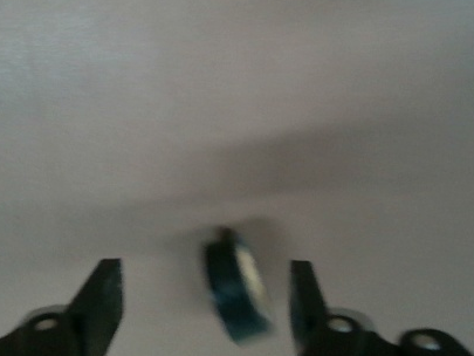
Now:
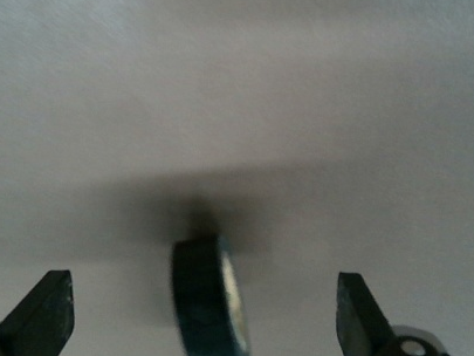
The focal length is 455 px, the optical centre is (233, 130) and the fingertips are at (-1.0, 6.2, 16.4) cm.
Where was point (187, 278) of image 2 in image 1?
[217, 267]
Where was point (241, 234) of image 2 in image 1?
[259, 233]
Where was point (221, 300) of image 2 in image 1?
[244, 280]
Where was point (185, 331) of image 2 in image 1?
[221, 310]
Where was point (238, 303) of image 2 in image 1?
[263, 289]
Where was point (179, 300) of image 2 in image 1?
[214, 285]
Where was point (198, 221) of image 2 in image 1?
[223, 222]
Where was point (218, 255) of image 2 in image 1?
[239, 249]
